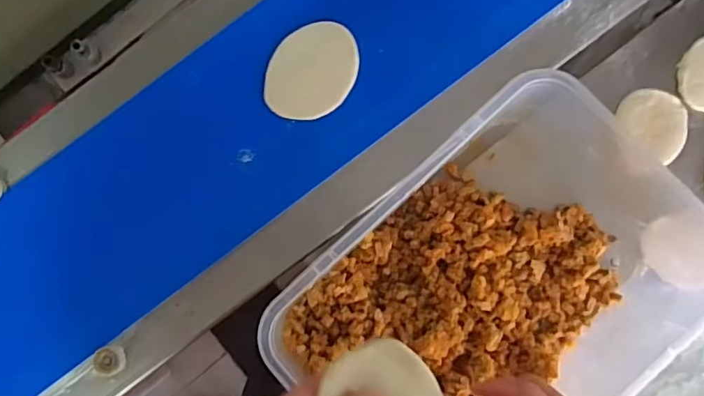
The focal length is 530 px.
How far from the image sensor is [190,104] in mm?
563

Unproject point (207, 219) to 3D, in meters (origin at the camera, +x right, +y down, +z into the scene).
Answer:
(-0.163, 0.024, 0.583)

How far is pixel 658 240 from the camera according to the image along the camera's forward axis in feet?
1.920

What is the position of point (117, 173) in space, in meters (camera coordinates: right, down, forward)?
(-0.269, -0.028, 0.590)

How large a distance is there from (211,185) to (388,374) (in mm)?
290

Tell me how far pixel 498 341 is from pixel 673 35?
41.1 cm

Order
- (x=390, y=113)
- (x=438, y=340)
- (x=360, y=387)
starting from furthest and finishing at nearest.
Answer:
1. (x=390, y=113)
2. (x=438, y=340)
3. (x=360, y=387)

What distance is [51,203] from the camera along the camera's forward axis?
585mm

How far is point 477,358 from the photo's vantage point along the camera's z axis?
1.801 ft

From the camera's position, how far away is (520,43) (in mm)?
580

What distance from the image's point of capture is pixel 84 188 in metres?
0.588

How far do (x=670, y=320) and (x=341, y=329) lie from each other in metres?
0.314

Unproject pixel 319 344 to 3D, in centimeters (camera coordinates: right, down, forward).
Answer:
(-3.4, 14.4, 52.1)

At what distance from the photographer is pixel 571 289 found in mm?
588

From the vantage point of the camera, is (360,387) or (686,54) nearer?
(360,387)

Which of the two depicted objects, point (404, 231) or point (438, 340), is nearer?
point (438, 340)

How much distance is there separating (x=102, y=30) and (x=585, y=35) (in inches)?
33.22

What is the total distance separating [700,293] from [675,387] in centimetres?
15.0

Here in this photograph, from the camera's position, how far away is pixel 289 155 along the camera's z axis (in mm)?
570

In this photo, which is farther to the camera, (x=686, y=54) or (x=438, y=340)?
(x=686, y=54)

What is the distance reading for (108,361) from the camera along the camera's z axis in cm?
55.3

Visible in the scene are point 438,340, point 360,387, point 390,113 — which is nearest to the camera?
point 360,387

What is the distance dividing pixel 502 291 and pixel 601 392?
0.128 metres
